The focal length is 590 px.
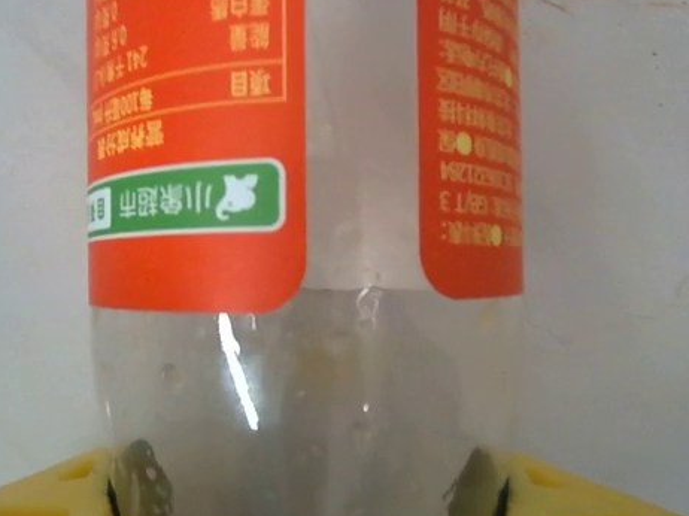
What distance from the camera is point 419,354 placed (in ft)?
0.229

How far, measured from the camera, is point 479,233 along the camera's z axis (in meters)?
0.075

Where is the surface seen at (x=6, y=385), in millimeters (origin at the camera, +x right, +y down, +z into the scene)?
(-61, 23, 100)

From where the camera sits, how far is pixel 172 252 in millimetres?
67

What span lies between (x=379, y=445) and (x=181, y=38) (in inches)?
2.06

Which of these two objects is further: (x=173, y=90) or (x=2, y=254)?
(x=2, y=254)

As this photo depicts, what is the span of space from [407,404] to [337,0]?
0.047 m

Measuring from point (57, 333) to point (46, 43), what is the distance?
5.7cm

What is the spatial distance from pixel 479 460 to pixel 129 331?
4.8 cm

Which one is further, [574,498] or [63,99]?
[63,99]

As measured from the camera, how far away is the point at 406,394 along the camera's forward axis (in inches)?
2.71

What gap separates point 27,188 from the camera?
10.6 cm

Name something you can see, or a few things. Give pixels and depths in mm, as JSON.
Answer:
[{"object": "bottle", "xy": [294, 211], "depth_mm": 66}]

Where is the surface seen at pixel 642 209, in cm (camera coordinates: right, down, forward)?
(6.4, -1.0, 13.1)

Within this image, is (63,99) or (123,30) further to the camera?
(63,99)

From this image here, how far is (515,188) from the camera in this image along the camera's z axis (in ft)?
0.272

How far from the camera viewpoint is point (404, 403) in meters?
0.069

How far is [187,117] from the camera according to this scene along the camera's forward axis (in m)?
0.067
